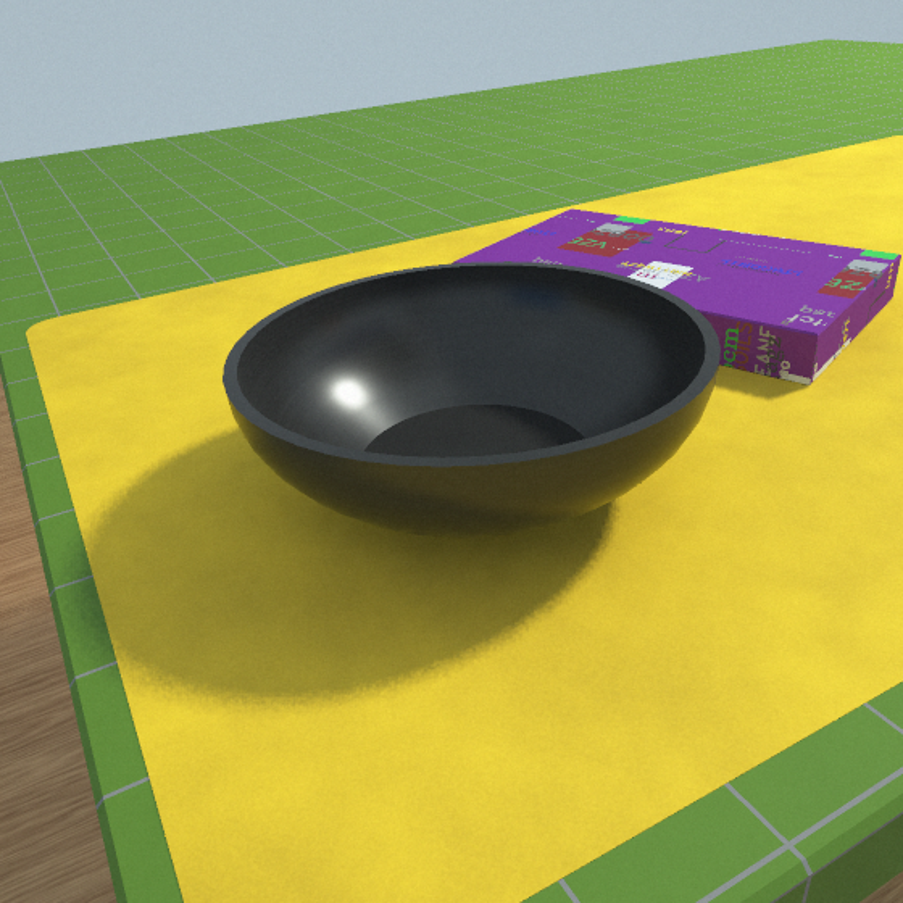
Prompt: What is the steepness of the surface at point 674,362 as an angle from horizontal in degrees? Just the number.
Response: 66

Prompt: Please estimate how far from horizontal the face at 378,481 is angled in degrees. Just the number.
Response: 84

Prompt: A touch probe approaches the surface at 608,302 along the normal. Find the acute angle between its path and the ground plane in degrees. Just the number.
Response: 12

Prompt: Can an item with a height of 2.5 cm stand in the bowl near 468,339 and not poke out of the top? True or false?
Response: true

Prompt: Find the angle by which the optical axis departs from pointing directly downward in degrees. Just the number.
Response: 60

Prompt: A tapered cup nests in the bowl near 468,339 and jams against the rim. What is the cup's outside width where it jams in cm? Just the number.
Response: 13.9

